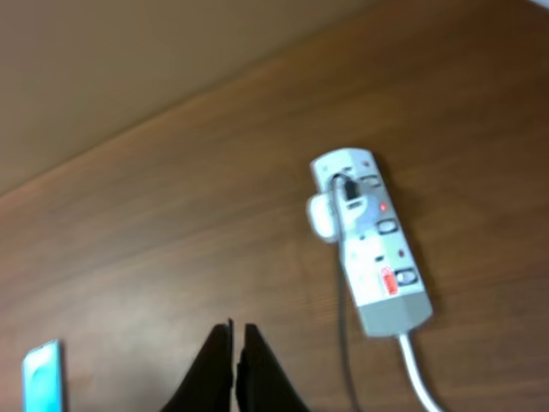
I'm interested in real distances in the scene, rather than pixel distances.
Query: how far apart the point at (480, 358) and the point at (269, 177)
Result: 29.6 cm
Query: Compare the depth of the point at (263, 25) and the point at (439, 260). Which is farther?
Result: the point at (263, 25)
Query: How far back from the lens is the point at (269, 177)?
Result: 49.3 cm
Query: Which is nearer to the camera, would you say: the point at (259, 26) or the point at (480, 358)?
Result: the point at (480, 358)
